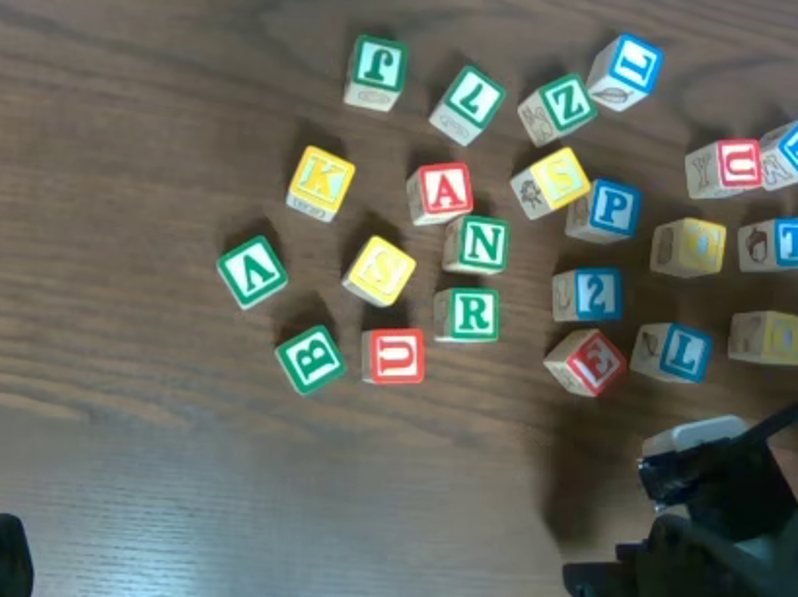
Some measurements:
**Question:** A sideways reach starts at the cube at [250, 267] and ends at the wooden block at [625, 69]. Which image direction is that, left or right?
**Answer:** right

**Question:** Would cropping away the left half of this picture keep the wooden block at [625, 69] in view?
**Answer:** yes

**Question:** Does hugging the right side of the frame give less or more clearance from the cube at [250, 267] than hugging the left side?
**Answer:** more

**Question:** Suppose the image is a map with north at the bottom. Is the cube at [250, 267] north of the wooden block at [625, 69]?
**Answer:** yes

